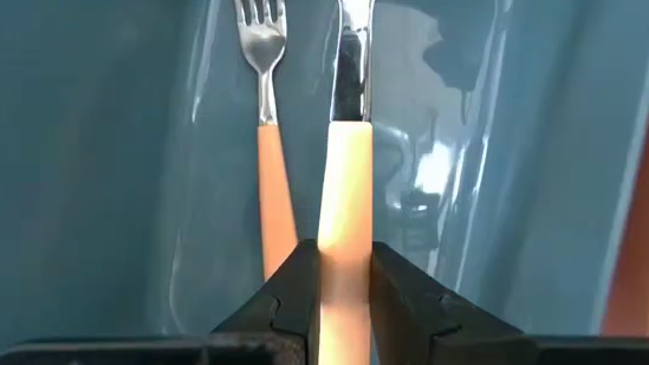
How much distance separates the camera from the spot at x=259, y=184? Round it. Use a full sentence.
From the lens, the spot at x=259, y=184 is about 18 cm away.

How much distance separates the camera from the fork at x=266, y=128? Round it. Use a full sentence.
From the lens, the fork at x=266, y=128 is about 18 cm away.

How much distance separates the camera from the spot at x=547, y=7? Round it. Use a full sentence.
From the lens, the spot at x=547, y=7 is about 17 cm away.

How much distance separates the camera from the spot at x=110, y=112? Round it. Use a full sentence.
From the lens, the spot at x=110, y=112 is about 14 cm away.

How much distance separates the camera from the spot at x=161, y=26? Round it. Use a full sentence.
From the lens, the spot at x=161, y=26 is about 16 cm away.

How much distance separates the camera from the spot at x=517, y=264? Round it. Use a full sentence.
From the lens, the spot at x=517, y=264 is about 16 cm away.

